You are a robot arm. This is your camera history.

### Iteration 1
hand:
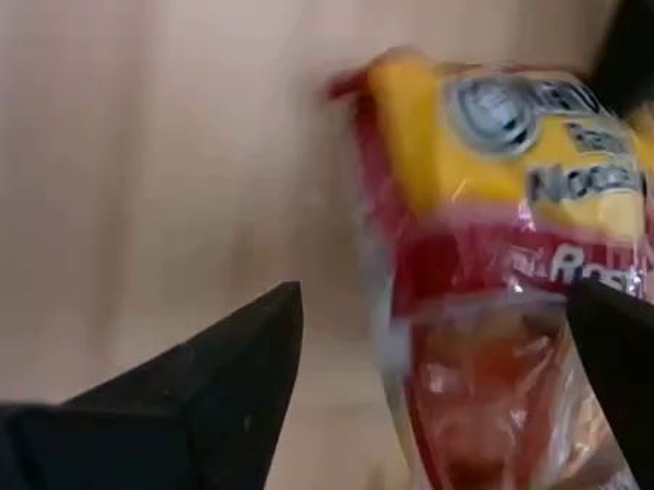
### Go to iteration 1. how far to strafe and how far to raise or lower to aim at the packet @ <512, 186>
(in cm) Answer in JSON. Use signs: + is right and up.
{"right_cm": 1.7, "up_cm": 2.6}

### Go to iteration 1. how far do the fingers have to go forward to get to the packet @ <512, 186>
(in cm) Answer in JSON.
{"result_cm": 1.0}


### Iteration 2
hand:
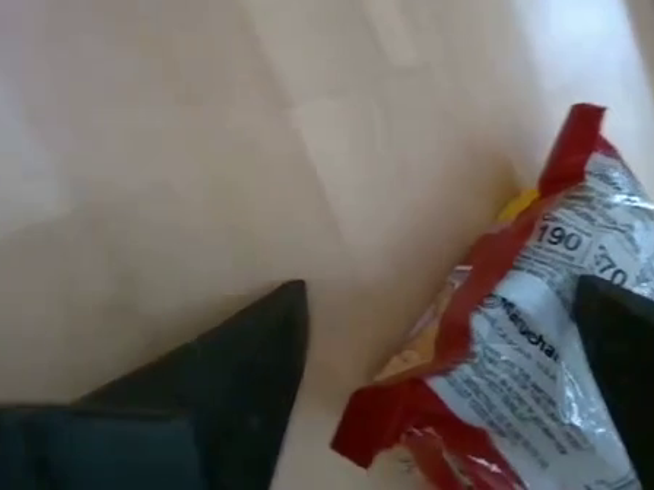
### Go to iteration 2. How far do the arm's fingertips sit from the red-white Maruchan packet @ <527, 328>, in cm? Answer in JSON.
{"result_cm": 2.1}

